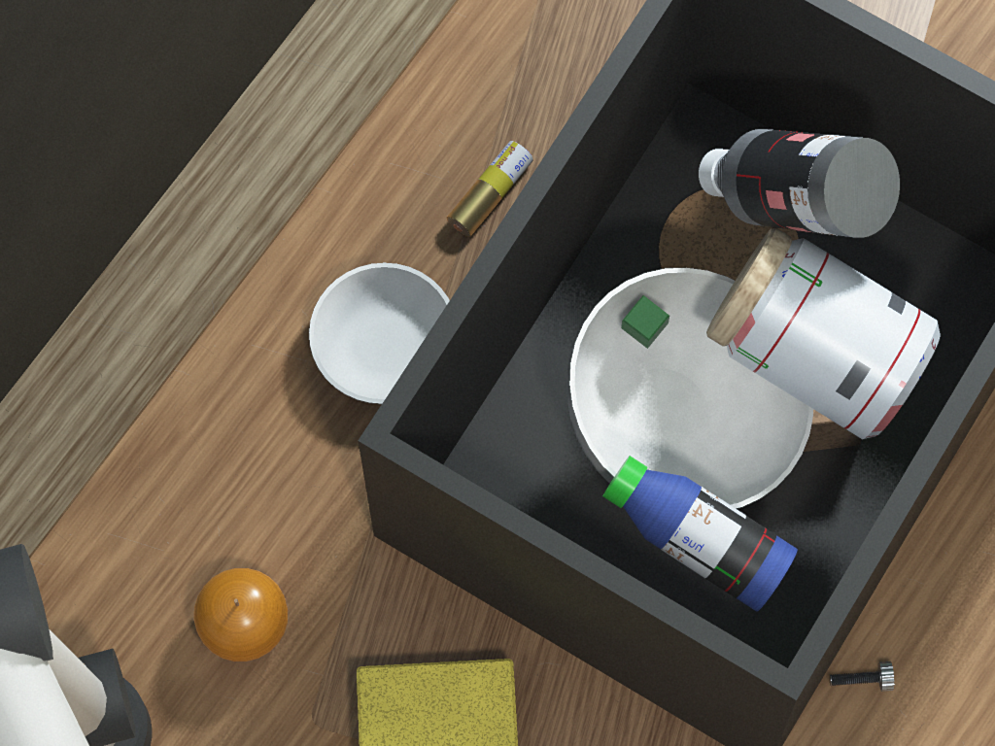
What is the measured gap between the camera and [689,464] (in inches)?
78.97

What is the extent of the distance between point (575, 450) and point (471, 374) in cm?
11.8

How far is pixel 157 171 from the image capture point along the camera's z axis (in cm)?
278.3

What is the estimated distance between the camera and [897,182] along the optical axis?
1.895 m

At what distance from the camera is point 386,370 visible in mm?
2101

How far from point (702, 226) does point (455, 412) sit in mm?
234

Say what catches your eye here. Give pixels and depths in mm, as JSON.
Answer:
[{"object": "battery", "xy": [490, 188], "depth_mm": 2123}, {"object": "bowl", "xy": [680, 394], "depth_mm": 2019}]

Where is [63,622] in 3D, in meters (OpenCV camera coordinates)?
(-0.284, 0.163, 2.054)

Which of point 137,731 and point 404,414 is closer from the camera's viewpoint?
point 404,414

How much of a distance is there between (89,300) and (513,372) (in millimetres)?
799

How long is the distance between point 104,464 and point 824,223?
0.525m

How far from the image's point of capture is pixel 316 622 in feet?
6.735

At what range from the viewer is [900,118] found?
6.626 feet

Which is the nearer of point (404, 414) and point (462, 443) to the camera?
point (404, 414)

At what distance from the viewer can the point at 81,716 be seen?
6.012 feet

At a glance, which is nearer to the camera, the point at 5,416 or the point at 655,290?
the point at 655,290

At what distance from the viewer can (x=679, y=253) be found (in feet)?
6.964

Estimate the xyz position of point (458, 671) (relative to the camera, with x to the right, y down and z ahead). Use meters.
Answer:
(-0.025, 0.191, 2.003)
